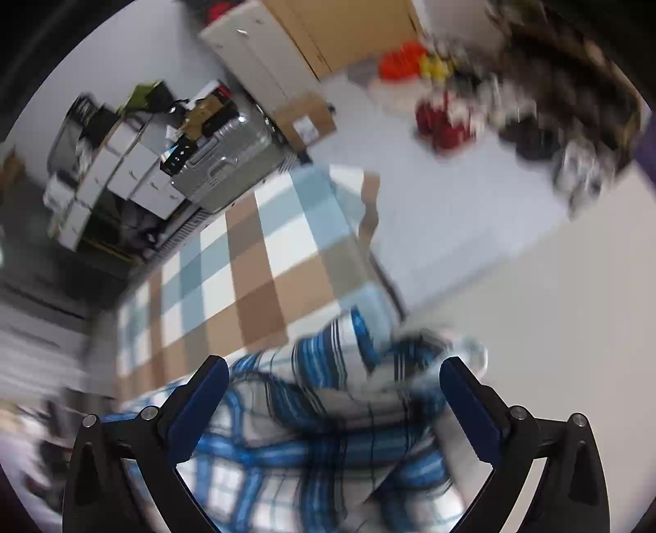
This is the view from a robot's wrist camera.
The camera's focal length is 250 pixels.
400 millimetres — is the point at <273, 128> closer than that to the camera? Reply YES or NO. NO.
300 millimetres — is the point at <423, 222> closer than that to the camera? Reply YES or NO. NO.
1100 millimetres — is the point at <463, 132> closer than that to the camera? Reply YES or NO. YES.
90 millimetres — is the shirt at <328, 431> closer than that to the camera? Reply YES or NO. NO.
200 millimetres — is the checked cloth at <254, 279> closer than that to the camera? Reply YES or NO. NO.
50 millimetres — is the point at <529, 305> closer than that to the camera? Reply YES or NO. NO.
